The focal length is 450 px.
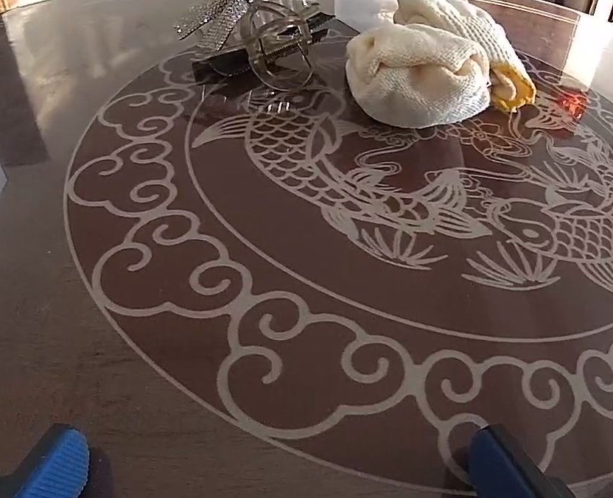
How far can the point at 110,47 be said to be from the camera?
0.914ft

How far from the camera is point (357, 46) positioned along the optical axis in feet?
0.66

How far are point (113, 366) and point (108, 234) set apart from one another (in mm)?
55

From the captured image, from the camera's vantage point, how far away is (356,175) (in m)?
0.18

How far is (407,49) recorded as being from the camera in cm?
18.3

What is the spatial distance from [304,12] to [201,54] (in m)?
0.07

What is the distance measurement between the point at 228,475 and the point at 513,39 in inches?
15.62

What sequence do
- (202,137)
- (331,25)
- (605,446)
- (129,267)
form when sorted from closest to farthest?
(605,446) < (129,267) < (202,137) < (331,25)

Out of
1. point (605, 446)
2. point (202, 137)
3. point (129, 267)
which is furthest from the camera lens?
point (202, 137)

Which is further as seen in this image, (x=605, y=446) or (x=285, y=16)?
(x=285, y=16)

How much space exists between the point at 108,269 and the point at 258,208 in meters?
0.06

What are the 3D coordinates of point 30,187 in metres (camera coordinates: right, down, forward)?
(-0.120, -0.030, 0.172)

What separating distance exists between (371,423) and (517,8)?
510 millimetres

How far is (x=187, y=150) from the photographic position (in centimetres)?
19.0

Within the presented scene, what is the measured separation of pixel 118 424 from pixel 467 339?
10.6 cm

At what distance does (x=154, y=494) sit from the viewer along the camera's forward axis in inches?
3.77

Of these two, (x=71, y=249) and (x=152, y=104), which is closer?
(x=71, y=249)

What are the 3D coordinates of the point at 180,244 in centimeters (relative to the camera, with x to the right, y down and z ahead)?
(-4.3, -0.2, 15.3)

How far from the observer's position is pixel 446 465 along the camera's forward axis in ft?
0.35

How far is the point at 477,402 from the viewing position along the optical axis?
0.12 m

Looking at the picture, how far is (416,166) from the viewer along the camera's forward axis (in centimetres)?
19.1

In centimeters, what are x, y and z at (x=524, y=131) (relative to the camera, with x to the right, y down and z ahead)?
(12.0, -6.7, 22.5)

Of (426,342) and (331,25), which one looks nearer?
(426,342)
